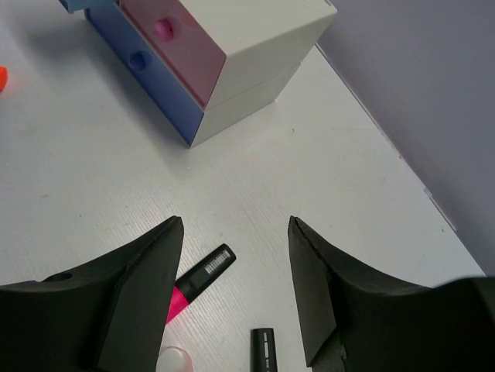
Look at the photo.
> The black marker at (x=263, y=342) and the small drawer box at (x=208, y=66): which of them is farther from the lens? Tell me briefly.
That would be the black marker.
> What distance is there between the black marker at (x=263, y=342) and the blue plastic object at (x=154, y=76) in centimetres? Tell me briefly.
My estimate is 32.3 cm.
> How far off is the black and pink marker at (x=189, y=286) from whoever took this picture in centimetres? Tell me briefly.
30.9 cm from the camera.
